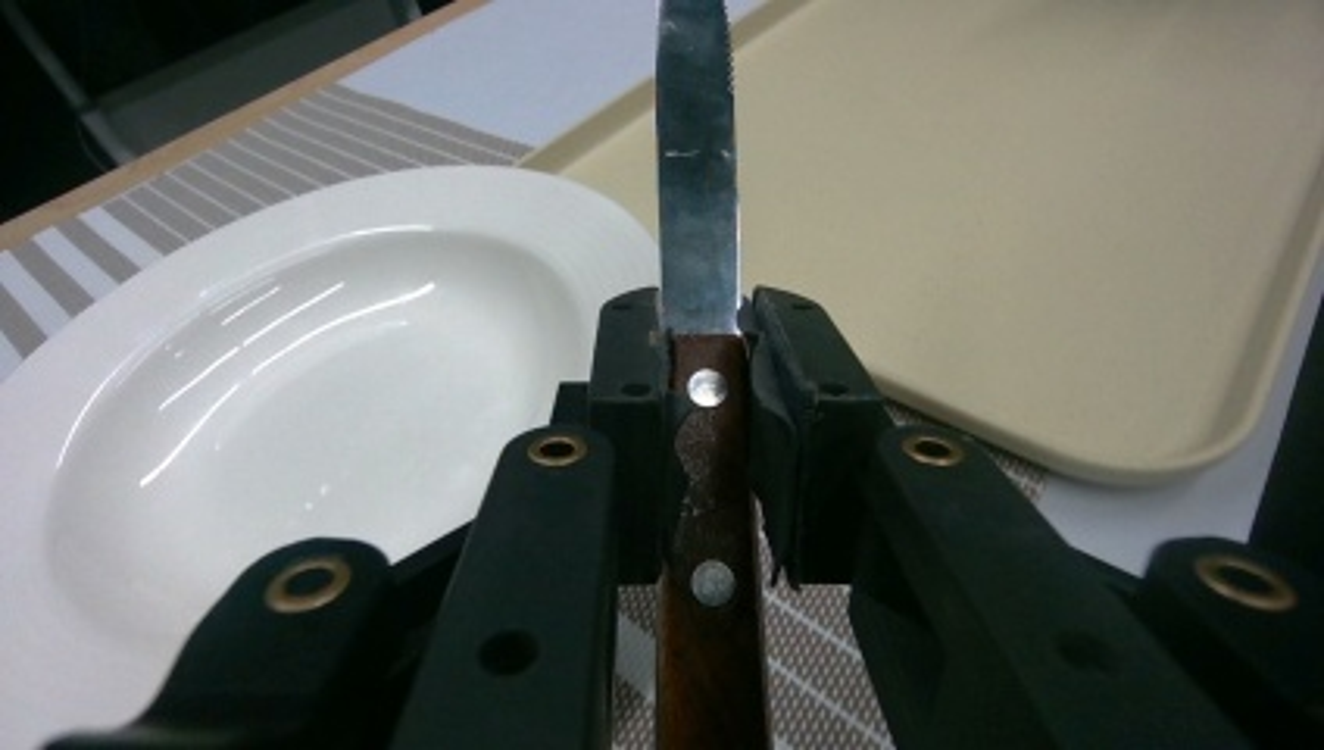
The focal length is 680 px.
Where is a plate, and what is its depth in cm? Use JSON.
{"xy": [288, 395], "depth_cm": 22.2}
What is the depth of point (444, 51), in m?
0.438
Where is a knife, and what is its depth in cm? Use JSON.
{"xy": [710, 601], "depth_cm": 8.7}
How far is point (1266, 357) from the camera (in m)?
0.175
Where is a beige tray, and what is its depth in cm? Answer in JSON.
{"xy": [1032, 182], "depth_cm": 25.1}
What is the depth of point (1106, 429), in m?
0.176
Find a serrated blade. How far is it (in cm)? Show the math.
Position in the image: (697, 101)
Edge pixels: (661, 167), (735, 166)
Apparent size = √((735 - 661)² + (167 - 166)²) = 74 px
Real size ≈ 1.2 cm
Depth = focal length · real size / apparent size = 680 · 1.2 / 74 = 11.0 cm
